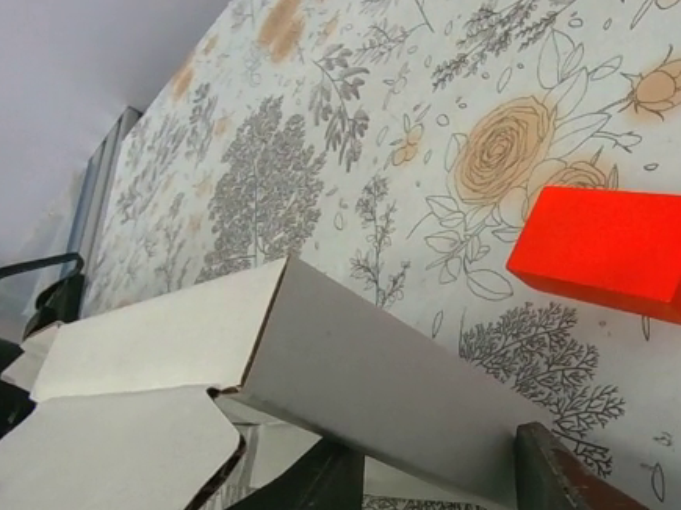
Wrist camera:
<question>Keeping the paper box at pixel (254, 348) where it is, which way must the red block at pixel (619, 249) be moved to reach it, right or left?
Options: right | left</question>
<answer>left</answer>
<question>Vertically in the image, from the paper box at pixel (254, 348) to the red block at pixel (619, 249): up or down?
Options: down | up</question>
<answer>up</answer>
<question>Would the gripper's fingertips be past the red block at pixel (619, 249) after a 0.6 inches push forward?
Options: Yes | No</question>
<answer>No</answer>
